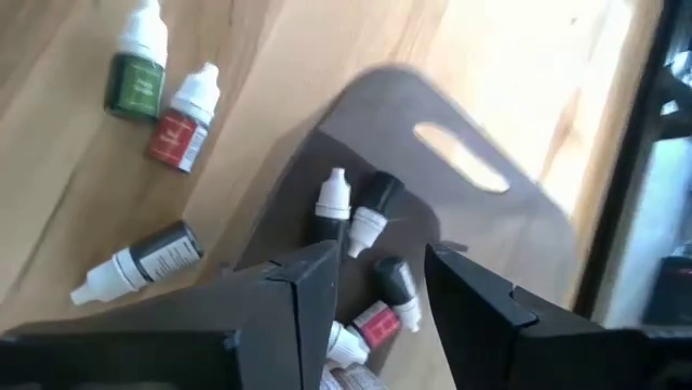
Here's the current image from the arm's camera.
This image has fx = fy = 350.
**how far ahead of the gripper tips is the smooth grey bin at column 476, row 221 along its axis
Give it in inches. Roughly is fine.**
5 in

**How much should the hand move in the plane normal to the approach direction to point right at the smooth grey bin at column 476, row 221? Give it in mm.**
right by 76 mm, down by 47 mm

